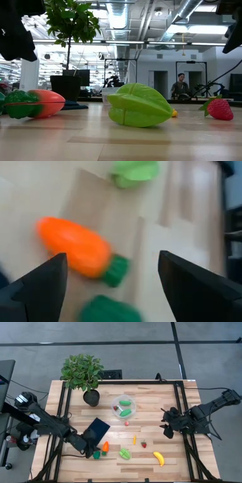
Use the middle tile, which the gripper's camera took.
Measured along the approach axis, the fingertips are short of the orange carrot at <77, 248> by 6.0 cm.
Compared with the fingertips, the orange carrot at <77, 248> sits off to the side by 2.3 cm to the left.
